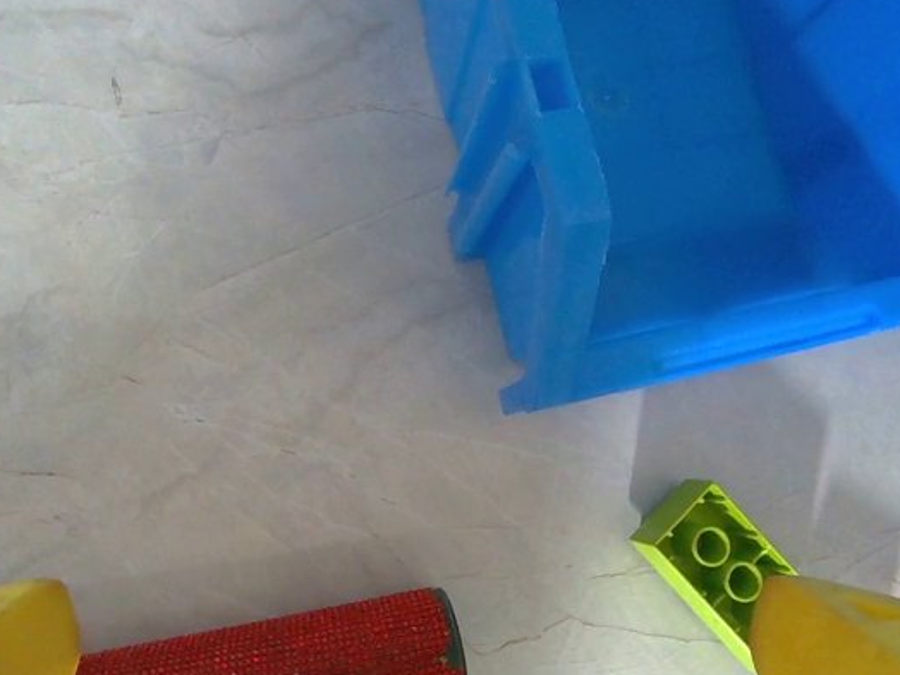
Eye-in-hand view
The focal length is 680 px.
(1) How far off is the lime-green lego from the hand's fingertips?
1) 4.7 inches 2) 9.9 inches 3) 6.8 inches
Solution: 3)
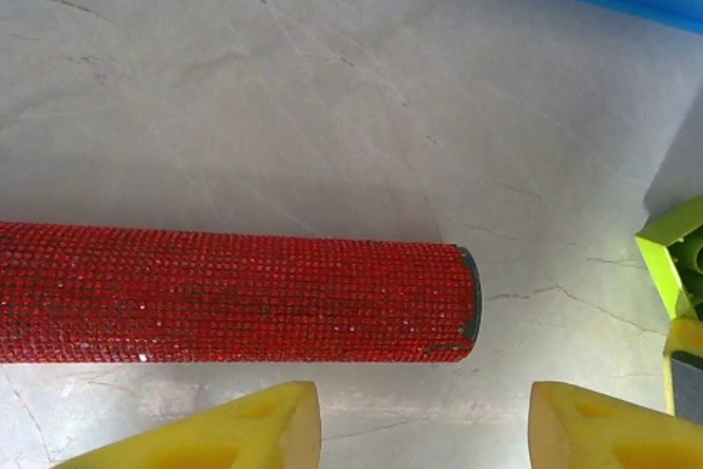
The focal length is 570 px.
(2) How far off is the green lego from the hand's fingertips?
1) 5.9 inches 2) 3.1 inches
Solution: 1)
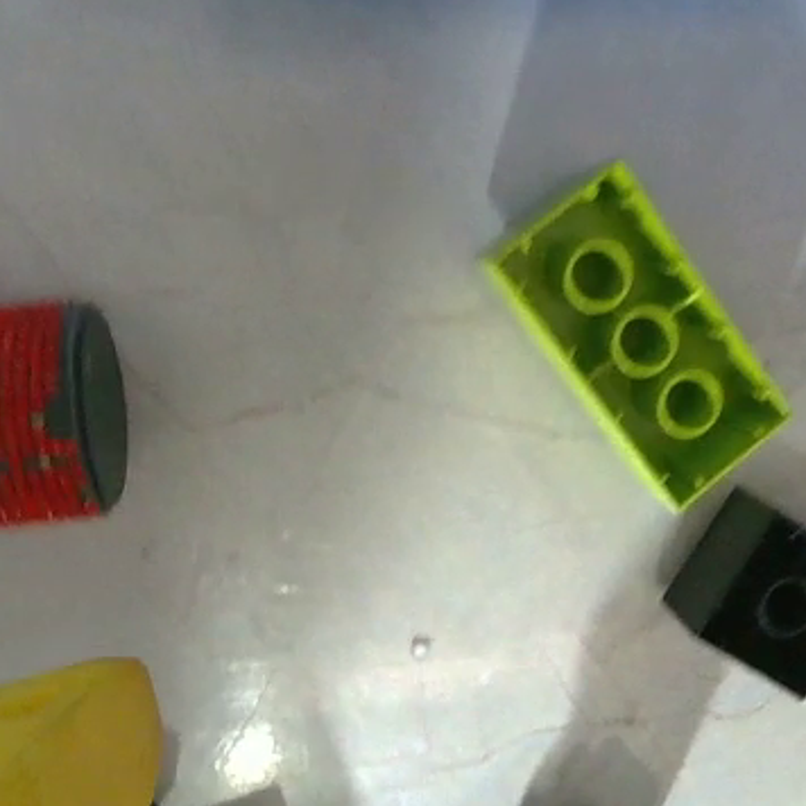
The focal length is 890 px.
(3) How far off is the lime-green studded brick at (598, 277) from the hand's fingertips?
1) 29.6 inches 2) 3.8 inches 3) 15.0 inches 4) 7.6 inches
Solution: 2)
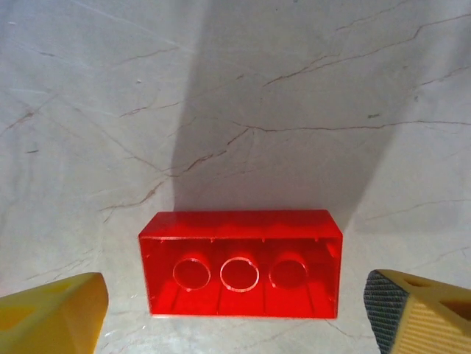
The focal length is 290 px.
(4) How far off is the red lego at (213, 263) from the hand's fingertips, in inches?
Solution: 0.4 inches.
